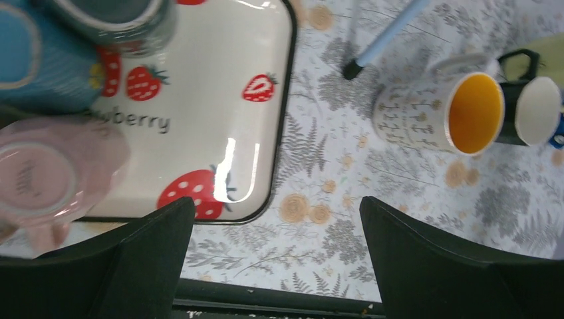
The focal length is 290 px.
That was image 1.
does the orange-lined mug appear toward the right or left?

Right

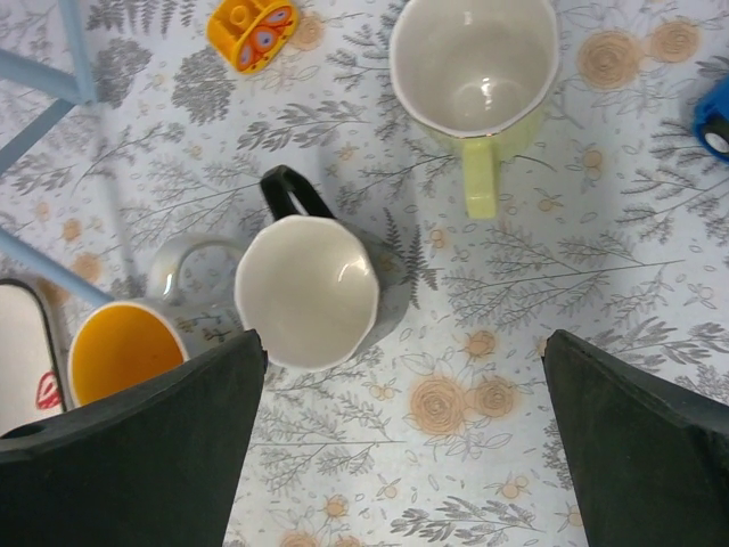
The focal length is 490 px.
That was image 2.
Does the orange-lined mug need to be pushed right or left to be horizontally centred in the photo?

Right

